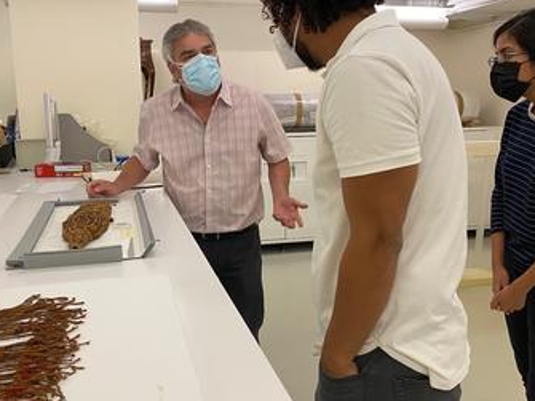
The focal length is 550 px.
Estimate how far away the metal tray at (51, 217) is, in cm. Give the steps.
Endpoints: (6, 258), (154, 242)
Physical size ≈ 37.9 cm
Size in pixels = √((154 − 6)² + (258 − 242)²) = 149 px
Depth = focal length × physical size / size in pixels = 550 × 37.9 / 149 = 139.9 cm
